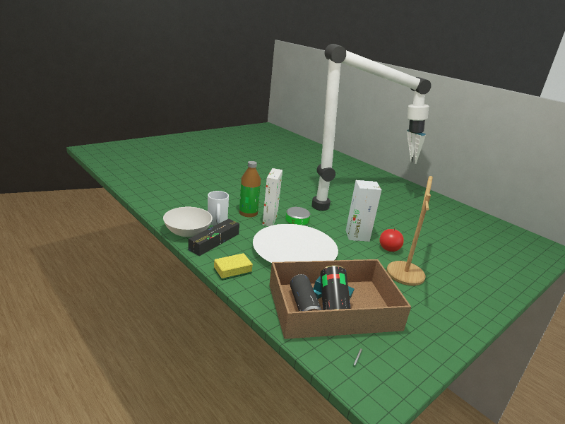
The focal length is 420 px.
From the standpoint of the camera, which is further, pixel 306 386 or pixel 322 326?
pixel 306 386

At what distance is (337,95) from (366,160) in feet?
2.515

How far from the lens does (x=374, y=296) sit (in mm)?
1126

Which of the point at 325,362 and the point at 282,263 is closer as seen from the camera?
the point at 325,362

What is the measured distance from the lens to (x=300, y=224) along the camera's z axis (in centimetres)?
143.3

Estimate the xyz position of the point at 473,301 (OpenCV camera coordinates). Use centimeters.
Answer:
(53.0, 24.8, 115.9)

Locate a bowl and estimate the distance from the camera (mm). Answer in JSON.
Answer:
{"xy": [187, 220], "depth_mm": 1366}

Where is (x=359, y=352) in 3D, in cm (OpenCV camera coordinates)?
(17.3, 31.3, 93.4)

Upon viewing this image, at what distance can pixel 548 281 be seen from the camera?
1.291 metres

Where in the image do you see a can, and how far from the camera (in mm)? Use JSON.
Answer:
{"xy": [304, 294], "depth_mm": 1020}

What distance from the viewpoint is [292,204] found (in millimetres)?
1585

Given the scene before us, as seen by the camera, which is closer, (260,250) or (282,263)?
(282,263)

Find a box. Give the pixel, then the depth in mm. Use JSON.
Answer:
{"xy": [213, 237], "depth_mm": 1238}

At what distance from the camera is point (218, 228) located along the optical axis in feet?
4.214

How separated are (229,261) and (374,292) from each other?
408 millimetres

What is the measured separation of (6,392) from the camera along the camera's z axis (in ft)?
5.830

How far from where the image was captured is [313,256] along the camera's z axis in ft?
4.159

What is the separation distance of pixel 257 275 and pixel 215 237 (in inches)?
7.38

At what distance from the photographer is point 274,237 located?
133.9 cm

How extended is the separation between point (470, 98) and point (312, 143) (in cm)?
86.7
